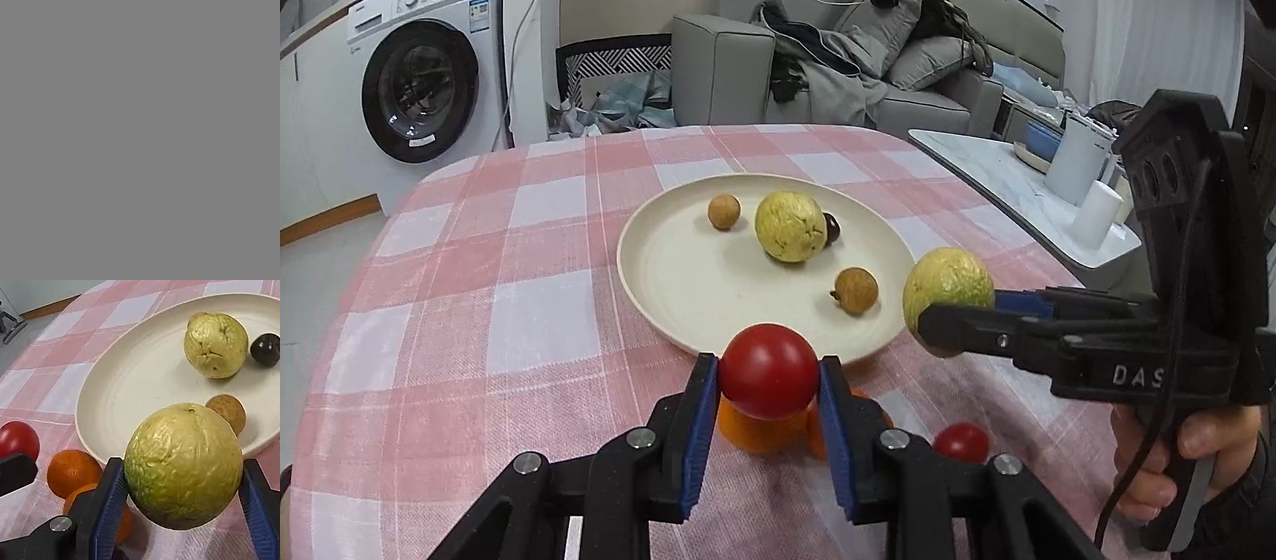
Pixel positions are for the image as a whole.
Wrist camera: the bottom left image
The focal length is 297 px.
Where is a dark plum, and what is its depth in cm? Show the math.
Pixel: (266, 349)
Edge pixels: (258, 363), (276, 334)
Apparent size = √((276 - 258)² + (363 - 334)²) = 34 px
True size ≈ 2.6 cm
Distance from the camera = focal length · true size / apparent size = 297 · 2.6 / 34 = 22.7 cm
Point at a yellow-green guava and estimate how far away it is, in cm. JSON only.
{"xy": [183, 464], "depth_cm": 9.6}
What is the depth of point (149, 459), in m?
0.10
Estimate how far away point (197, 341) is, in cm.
20.1
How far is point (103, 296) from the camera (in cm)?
48.7
